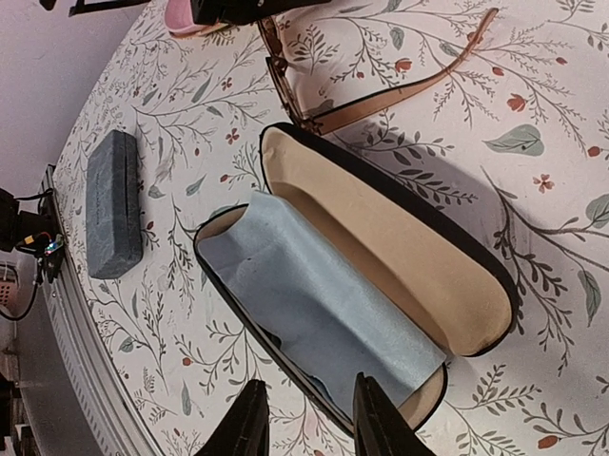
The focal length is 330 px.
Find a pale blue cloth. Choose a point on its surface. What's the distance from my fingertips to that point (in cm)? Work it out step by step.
Where the fingertips would meet: pixel (310, 392), depth ~ 9.3 cm
Pale blue cloth: pixel (339, 328), depth ~ 15.6 cm
Ahead = object depth - fingertip depth = 15.6 - 9.3 = 6.3 cm
Right of the fingertips ~ 1.5 cm
Down from the fingertips ~ -0.1 cm
Straight-line distance = sqrt(ahead**2 + right**2 + down**2) = sqrt(6.3**2 + 1.5**2 + (-0.1)**2) = 6.5 cm
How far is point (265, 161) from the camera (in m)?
0.184
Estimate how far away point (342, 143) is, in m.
0.200
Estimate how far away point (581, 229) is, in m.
0.122
